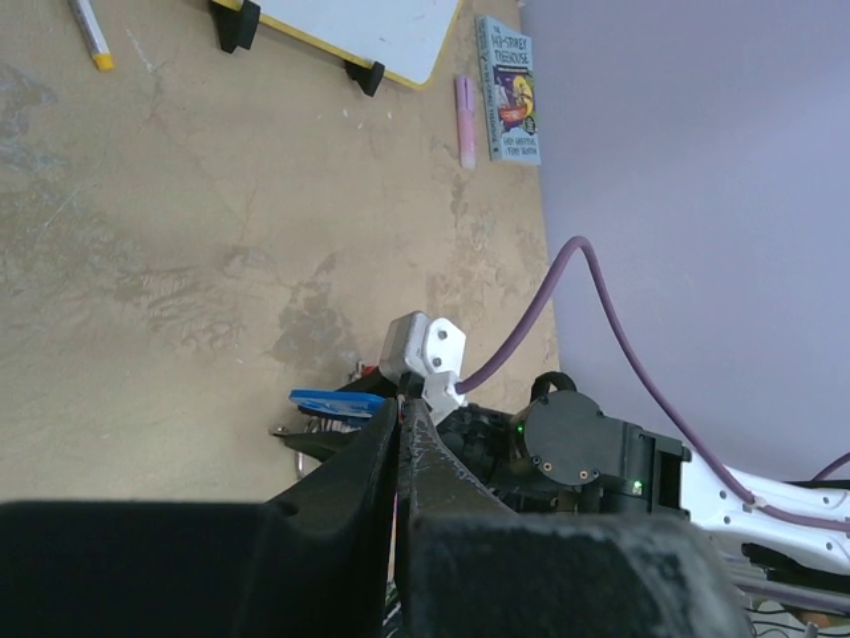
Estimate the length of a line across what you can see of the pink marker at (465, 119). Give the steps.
Actual size: about 11.9 cm
Opposite edges: (464, 76), (467, 167)
Apparent size = sqrt((467 - 464)^2 + (167 - 76)^2) = 91 px
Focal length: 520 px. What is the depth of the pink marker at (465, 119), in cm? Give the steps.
Depth = focal length * actual size / apparent size = 520 * 11.9 / 91 = 68.0 cm
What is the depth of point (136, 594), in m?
0.029
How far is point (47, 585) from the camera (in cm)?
2.9
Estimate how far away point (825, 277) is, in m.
0.753
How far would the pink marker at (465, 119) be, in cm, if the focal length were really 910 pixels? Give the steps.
Depth = focal length * actual size / apparent size = 910 * 11.9 / 91 = 119.0 cm
